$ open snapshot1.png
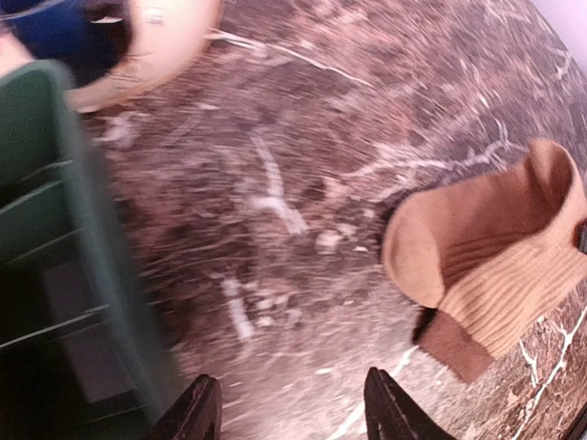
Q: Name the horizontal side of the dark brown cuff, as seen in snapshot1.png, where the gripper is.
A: left
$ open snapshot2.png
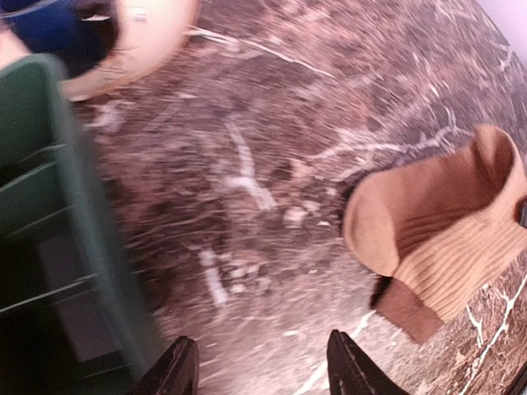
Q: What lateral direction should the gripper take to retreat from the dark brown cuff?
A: left
